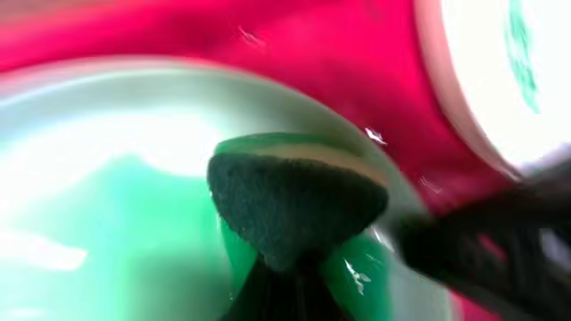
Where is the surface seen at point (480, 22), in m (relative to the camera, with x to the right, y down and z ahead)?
(0.085, -0.061, 0.125)

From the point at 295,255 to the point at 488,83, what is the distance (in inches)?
4.59

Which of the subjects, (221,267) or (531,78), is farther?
(531,78)

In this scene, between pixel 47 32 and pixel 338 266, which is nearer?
pixel 47 32

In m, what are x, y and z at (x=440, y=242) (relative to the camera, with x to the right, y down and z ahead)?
(0.051, 0.027, 0.096)

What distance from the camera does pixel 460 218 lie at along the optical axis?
3.49 inches

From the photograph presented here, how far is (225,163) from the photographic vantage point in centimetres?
8.4

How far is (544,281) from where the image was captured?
0.085 m

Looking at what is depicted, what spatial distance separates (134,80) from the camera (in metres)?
0.081

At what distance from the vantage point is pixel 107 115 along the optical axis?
0.261 feet

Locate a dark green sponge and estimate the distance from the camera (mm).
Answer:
[294, 201], 79 mm

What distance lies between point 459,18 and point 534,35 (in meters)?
0.054

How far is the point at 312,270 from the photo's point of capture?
0.252 ft

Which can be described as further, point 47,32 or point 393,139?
point 393,139

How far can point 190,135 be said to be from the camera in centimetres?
8.7

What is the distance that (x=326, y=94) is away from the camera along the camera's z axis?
11.2 cm

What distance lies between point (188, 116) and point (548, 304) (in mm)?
114

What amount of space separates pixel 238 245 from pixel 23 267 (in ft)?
0.183
